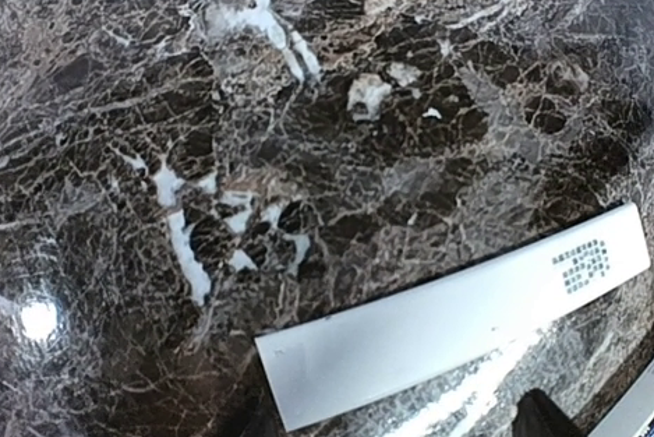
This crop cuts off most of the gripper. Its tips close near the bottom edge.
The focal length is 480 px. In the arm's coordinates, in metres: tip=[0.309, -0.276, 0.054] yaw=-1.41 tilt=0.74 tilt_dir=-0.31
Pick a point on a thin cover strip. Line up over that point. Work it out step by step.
Thin cover strip: pixel (343, 362)
Going straight down, the gripper lands at: (345, 380)
Offset right in the image ≈ 0.000 m
Offset up in the image ≈ 0.005 m
Image right, in the arm's axes = (cos(yaw), sin(yaw)) = (cos(-1.41), sin(-1.41)) = (0.160, -0.987)
Image up, in the arm's axes = (-sin(yaw), cos(yaw)) = (0.987, 0.160)
Move = offset right × image right + offset up × image up = 0.000 × (0.160, -0.987) + 0.005 × (0.987, 0.160) = (0.005, 0.001) m
Target = tip + move = (0.309, -0.276) + (0.005, 0.001) = (0.314, -0.275) m
Distance to move = √(0.005² + 0.001²) = 0.005 m
Already lined up (within 0.02 m)? 0.005 < 0.02, so yes
